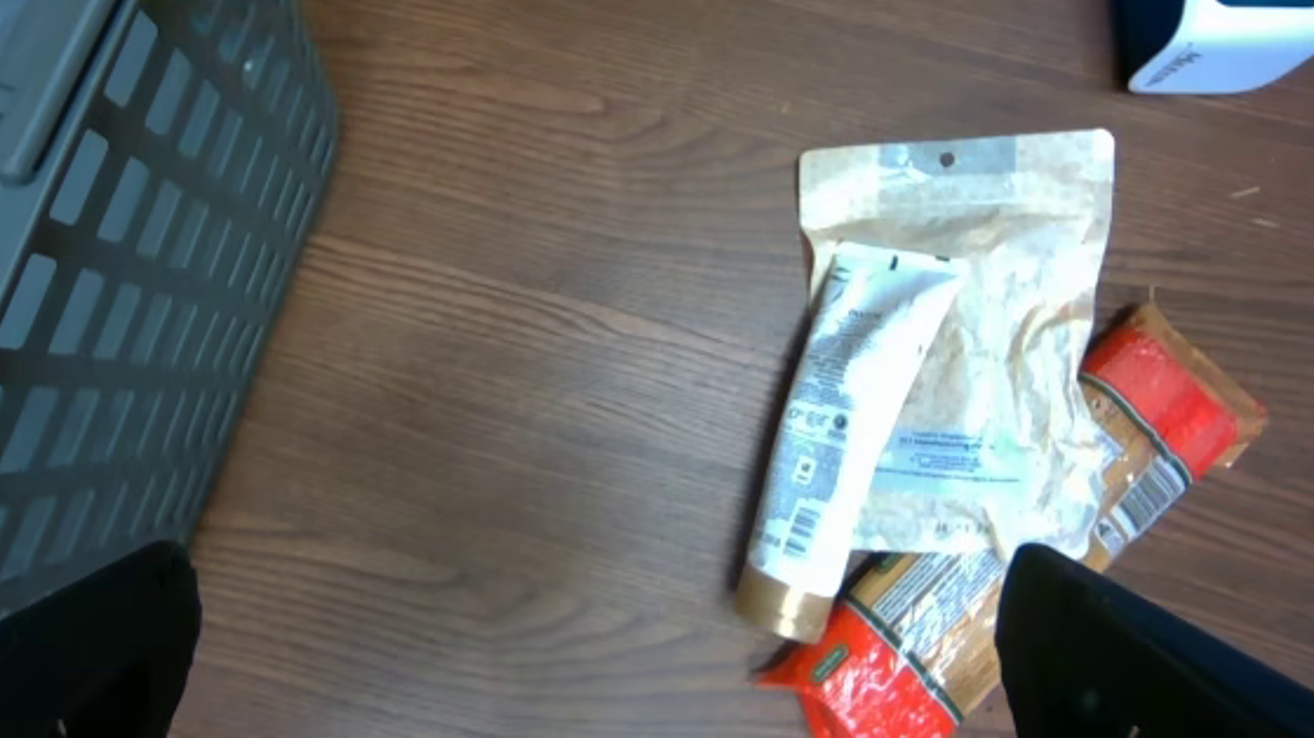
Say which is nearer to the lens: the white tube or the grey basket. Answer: the grey basket
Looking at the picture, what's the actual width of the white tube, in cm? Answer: 5.1 centimetres
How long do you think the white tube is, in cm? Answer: 21.2 centimetres
